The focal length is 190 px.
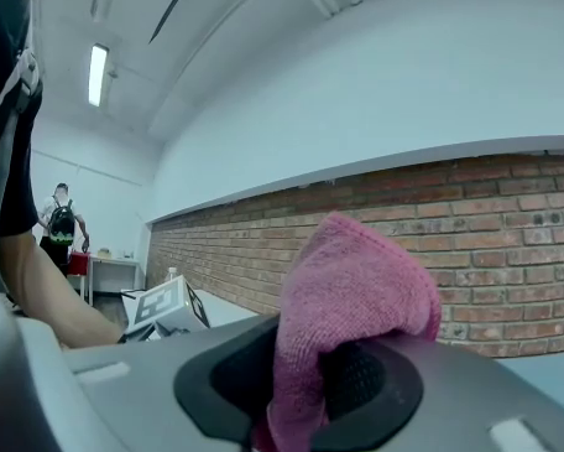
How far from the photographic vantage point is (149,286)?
285.1 centimetres

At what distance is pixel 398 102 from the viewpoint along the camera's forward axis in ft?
1.747

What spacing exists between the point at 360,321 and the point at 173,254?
8.036 ft

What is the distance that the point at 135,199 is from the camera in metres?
3.180

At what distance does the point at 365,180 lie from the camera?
2.342 feet

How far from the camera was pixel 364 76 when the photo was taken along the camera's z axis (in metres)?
0.655

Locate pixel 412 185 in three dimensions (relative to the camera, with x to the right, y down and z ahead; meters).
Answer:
(0.476, -0.152, 0.579)

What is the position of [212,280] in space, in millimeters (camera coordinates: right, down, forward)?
(-537, 412, 1373)

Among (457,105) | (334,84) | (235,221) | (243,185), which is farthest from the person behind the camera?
(235,221)

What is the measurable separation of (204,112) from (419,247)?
259.3 centimetres

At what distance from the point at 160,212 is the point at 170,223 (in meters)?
0.211

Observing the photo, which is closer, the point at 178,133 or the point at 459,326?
the point at 459,326

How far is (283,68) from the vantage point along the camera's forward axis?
110.9 cm

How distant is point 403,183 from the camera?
1.977 feet

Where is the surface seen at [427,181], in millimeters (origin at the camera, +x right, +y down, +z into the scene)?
(519, -162, 543)

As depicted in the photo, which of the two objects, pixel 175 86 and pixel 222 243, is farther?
pixel 175 86

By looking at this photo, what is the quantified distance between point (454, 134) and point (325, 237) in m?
0.643

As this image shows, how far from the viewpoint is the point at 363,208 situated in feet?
2.299

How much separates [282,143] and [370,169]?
0.477m

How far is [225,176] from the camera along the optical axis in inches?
48.91

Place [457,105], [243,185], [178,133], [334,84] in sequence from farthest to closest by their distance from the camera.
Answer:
[178,133] → [243,185] → [334,84] → [457,105]

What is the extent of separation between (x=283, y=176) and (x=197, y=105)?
2653mm

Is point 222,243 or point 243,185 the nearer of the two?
point 243,185
